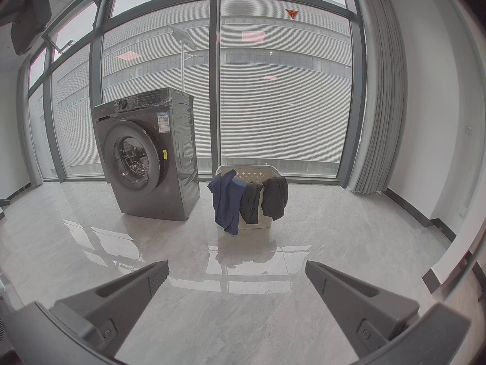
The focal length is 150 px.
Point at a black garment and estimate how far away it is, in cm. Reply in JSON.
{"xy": [275, 194], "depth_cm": 75.5}
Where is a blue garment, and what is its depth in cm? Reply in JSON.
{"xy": [228, 189], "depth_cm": 73.6}
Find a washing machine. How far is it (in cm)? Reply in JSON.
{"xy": [145, 134], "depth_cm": 65.4}
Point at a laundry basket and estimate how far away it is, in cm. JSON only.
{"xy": [246, 173], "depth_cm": 100.1}
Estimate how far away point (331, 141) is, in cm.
141.0
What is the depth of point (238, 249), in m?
0.78
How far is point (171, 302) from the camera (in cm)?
49.5
